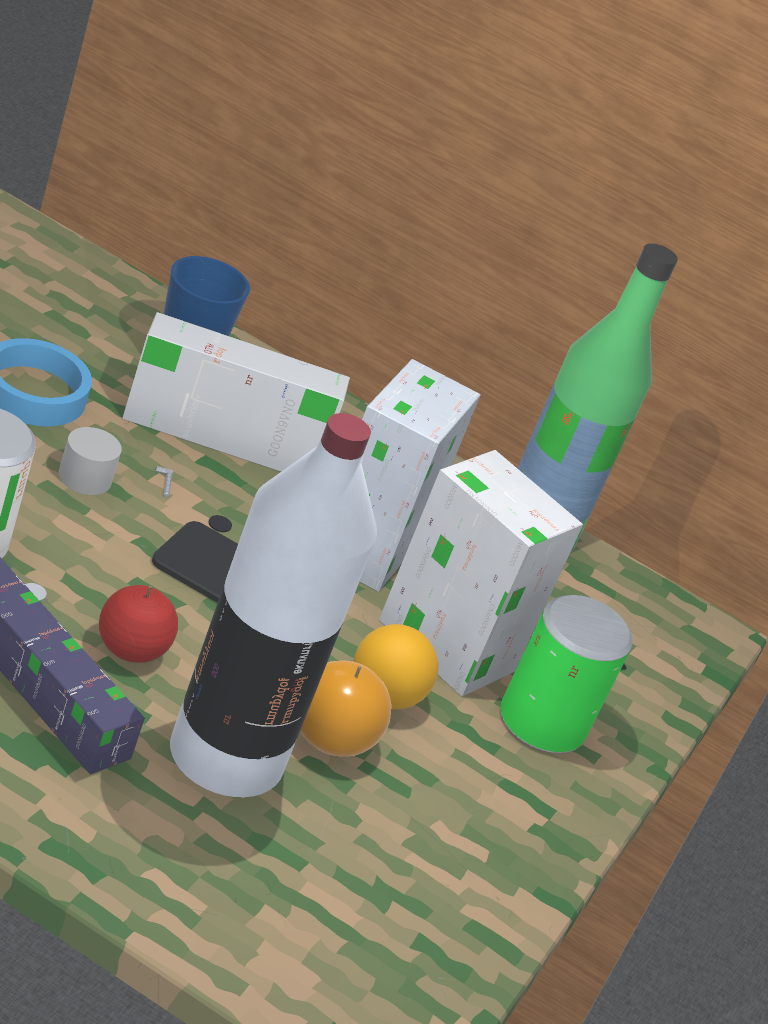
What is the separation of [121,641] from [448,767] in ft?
0.89

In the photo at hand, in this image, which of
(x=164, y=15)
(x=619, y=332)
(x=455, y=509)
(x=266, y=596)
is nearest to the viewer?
(x=266, y=596)

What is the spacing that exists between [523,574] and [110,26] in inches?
36.76

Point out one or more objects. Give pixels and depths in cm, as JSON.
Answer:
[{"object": "ball", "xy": [400, 662], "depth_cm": 171.2}]

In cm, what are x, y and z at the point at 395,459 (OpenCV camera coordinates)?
(0.9, -4.2, 179.8)

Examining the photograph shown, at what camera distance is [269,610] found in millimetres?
1522

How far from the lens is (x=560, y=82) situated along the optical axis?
2143 mm

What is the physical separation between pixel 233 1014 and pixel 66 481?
1.788ft

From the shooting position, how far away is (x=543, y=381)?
229.4cm

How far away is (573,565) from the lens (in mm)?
1983

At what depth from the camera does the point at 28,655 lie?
162.0cm

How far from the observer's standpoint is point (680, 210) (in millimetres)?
2142

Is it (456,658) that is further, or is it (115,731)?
(456,658)

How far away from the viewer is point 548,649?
1.72 meters

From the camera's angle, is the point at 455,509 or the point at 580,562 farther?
the point at 580,562

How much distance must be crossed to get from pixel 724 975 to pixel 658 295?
1.42 metres

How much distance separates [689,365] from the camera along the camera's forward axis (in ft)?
7.24

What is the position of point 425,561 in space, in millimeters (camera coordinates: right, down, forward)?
(33, 40, 1782)
